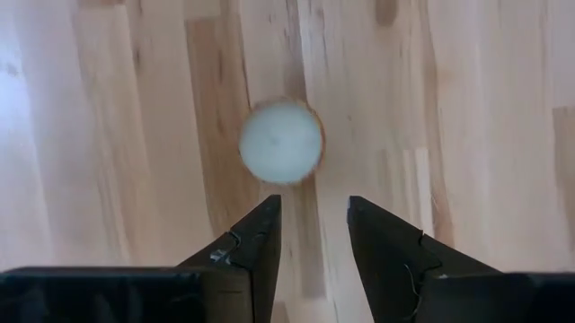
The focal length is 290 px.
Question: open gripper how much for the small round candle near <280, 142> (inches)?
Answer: 2.3

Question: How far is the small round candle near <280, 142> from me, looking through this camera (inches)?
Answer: 7.6

